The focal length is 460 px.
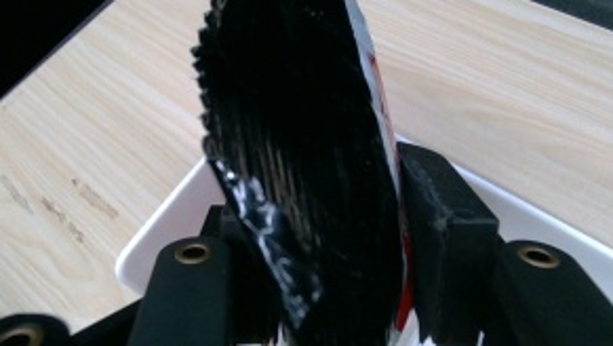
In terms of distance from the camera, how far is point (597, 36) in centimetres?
32.1

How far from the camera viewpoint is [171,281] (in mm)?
65

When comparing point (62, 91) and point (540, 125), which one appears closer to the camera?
point (540, 125)

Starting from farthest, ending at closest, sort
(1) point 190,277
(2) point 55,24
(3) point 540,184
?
1. (2) point 55,24
2. (3) point 540,184
3. (1) point 190,277

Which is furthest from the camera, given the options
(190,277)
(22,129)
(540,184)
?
(22,129)

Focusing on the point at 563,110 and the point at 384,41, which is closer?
the point at 563,110

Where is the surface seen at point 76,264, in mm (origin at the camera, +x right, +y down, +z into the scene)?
(-151, 60, 299)

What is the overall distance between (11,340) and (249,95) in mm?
48

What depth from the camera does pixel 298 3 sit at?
7.6 centimetres

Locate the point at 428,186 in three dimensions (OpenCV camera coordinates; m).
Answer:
(0.022, 0.002, 0.084)

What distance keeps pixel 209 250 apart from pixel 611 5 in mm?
1344

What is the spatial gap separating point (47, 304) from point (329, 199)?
0.28 metres

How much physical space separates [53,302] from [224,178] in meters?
0.27

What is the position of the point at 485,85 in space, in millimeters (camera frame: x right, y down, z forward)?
(124, -61, 317)

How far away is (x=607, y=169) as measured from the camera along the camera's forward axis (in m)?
0.28

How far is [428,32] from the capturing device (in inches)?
13.49

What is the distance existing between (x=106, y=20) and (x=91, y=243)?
207 mm

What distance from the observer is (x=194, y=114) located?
1.109 ft

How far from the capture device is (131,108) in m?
0.35

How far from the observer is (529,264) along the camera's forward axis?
0.226ft

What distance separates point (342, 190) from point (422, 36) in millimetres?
296

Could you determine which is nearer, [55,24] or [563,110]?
[563,110]

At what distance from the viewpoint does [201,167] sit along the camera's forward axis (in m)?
0.21
